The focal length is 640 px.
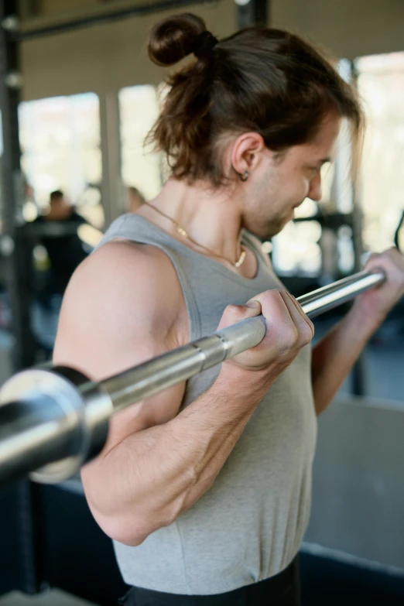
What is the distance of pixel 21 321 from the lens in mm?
2645

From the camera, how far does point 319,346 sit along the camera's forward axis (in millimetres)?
1412

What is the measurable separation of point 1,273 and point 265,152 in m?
6.21

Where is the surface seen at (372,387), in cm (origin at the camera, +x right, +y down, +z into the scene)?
(114, 56, 429)

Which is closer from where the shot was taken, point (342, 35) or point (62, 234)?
point (342, 35)

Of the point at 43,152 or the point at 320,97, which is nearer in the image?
the point at 320,97

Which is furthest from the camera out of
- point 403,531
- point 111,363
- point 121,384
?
point 403,531

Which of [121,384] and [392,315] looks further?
[392,315]

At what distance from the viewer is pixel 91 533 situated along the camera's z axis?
115 inches

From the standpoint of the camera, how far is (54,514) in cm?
307

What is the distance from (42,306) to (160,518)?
249 inches

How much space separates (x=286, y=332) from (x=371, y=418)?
1920mm

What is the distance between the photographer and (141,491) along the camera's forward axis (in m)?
0.82

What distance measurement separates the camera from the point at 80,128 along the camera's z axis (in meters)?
5.93

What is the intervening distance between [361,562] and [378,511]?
213mm

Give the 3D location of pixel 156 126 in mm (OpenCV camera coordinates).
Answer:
(-83, -324, 1182)

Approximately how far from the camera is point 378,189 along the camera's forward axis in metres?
4.21

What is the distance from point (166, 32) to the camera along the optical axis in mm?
1089

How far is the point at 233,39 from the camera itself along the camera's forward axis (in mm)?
1085

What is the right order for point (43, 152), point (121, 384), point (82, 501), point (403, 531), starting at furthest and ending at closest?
point (43, 152), point (82, 501), point (403, 531), point (121, 384)

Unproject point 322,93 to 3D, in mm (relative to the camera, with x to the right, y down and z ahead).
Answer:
(203, -354, 1088)

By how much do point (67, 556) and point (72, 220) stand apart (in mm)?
2825

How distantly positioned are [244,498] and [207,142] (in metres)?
0.58
